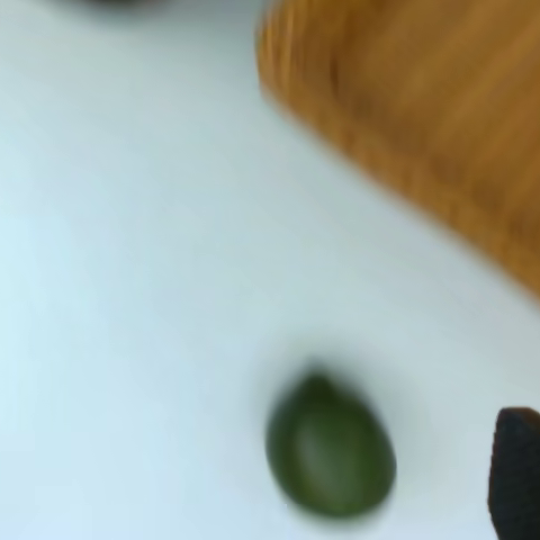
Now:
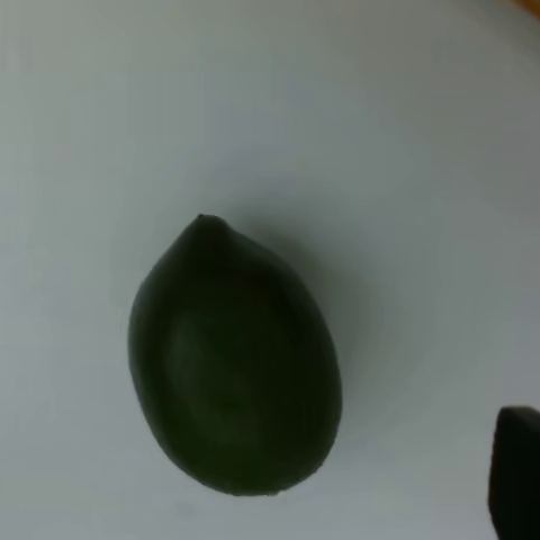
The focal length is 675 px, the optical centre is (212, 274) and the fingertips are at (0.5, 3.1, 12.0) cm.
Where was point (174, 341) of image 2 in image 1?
[301, 434]
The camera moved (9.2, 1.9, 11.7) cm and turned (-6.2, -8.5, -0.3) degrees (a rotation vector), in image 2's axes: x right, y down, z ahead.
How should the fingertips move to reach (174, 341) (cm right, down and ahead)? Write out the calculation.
In image 1: (301, 434)
Lens distortion: small
With the camera's turn undone = (301, 434) rotated by (6.2, 8.5, 0.3) degrees = (402, 363)
Parallax in x = 402 - 174 = 228 px
Pixels from centre = 402 - 212 = 190 px
Depth = (focal length * move right - pixels from centre * move ahead) / parallax = (675 * 9.2 - 190 * 11.7) / 228 = (6210 - 2223) / 228 = 3987 / 228 = 17.5 cm
Right of the camera = (x - centre x) * depth / focal length = (174 - 212) * 17.5 / 675 = -1.0 cm
Down from the camera = (y - centre y) * depth / focal length = (341 - 274) * 17.5 / 675 = 1.7 cm
From the fingertips = (right, down, depth) - fingertips = (-1.0, 1.7, 17.5) - (0.5, 3.1, 12.0) = (-1.5, -1.4, 5.5) cm
Between the fingers? no
